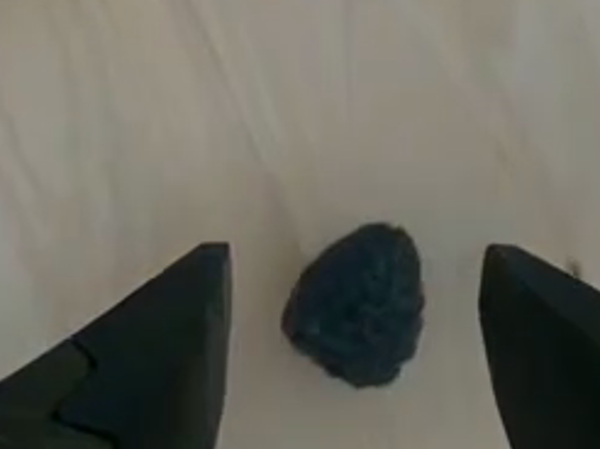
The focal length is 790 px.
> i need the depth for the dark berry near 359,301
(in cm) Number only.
13.4
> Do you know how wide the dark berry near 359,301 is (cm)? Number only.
2.3
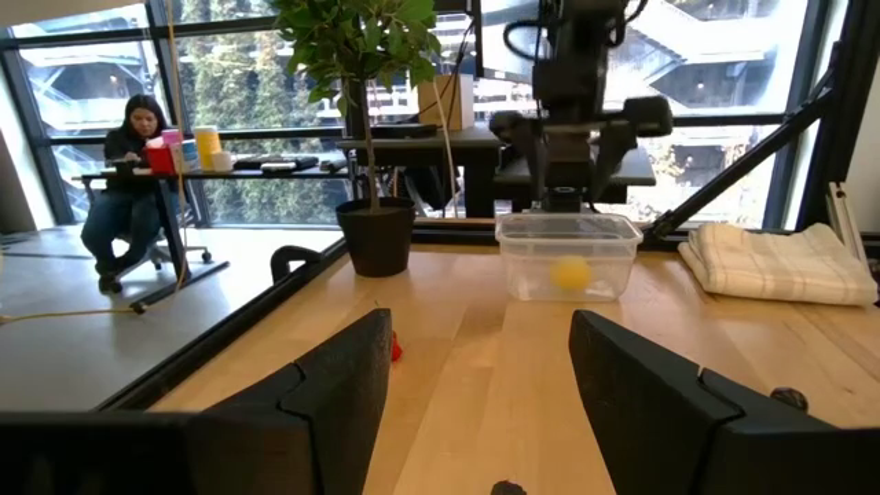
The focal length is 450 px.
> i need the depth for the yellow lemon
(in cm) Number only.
53.2
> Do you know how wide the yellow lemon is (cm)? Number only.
4.7
